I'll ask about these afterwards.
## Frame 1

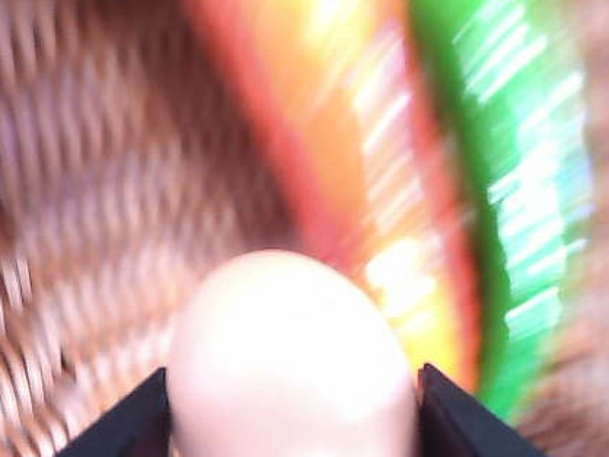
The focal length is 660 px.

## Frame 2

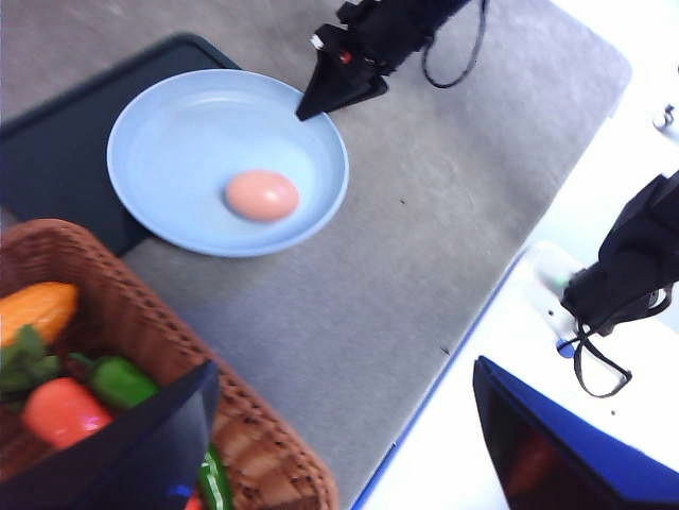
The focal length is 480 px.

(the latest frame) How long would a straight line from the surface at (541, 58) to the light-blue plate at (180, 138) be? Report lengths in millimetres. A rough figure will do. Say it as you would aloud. Five hundred thirty-nine millimetres.
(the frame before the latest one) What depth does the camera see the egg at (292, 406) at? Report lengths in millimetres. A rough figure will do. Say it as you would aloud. One hundred one millimetres.
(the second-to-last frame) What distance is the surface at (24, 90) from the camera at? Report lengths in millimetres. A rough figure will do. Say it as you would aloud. One hundred sixty-three millimetres.
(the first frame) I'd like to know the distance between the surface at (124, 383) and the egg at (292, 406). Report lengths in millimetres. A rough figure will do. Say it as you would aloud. Ninety-five millimetres.
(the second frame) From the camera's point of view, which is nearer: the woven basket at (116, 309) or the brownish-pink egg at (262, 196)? The woven basket.
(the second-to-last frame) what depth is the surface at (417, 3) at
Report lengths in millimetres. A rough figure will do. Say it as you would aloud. One hundred forty-seven millimetres.
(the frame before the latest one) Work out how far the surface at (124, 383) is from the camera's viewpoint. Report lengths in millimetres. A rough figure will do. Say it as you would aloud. One hundred eighty-three millimetres.
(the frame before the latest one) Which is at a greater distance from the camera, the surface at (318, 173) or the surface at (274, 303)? The surface at (318, 173).
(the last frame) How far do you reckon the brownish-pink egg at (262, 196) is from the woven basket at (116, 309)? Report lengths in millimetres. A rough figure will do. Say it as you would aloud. One hundred fifty-five millimetres.
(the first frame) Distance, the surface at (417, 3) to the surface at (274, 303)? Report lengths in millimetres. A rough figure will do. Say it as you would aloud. Seventy-eight millimetres.
